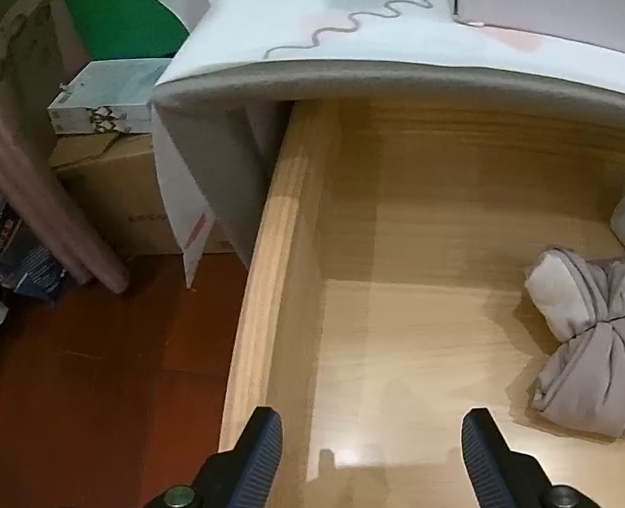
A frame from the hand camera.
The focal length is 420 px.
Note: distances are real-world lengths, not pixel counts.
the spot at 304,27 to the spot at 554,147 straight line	0.204m.
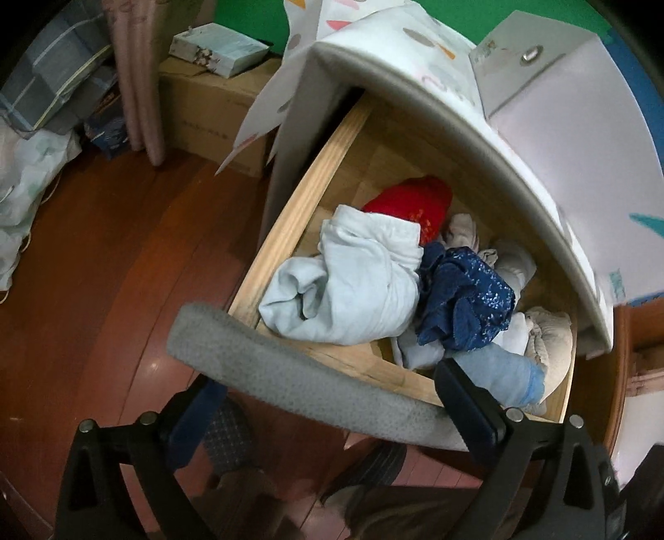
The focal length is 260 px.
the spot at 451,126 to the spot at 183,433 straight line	0.178m.
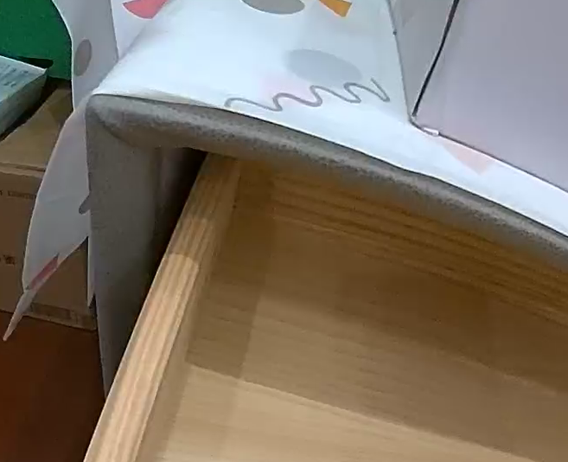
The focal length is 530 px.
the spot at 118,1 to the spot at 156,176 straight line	0.230m.
